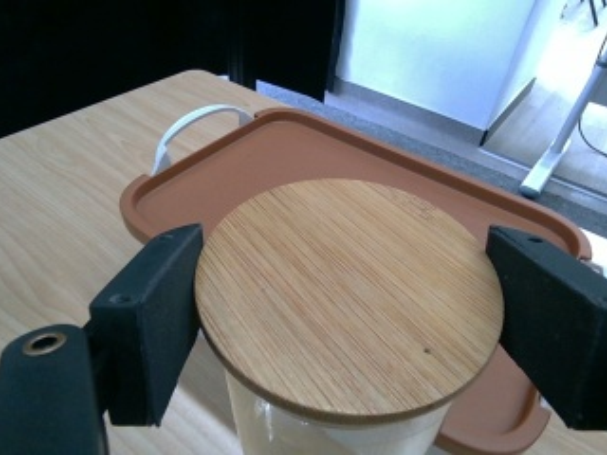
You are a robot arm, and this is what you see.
**Question:** what's the real distance pixel [36, 273] to the round bamboo lid at pixel [348, 289]
**Answer:** roughly 33.8 cm

**Question:** Pixel [338, 247] — depth?
**Answer:** roughly 8.3 cm

**Question:** please estimate depth for pixel [588, 36]
**Answer:** roughly 294.5 cm

**Question:** How far into the scene is the round bamboo lid at pixel [348, 289], counting from the camera?
**Answer:** roughly 7.5 cm

**Question:** Camera-to-pixel [600, 118] range?
**Answer:** roughly 201.9 cm

**Question:** depth from camera for pixel [516, 101]
**Answer:** roughly 201.4 cm

